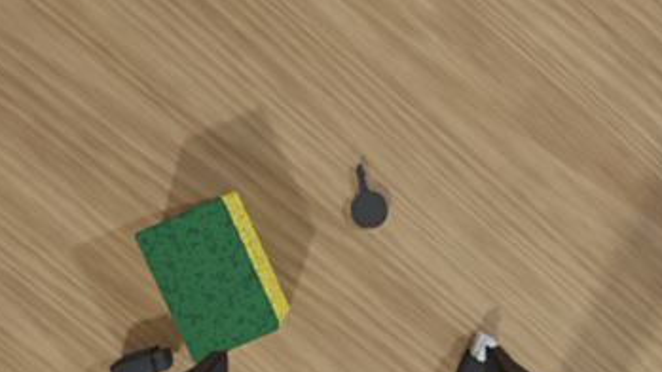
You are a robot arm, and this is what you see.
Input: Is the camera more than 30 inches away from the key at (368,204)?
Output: No
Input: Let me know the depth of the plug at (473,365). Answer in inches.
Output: 11.8
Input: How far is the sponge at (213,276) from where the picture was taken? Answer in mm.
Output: 291
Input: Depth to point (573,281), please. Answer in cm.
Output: 29.4
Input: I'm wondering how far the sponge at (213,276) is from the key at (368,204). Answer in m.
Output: 0.108
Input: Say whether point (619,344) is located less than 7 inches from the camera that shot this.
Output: No
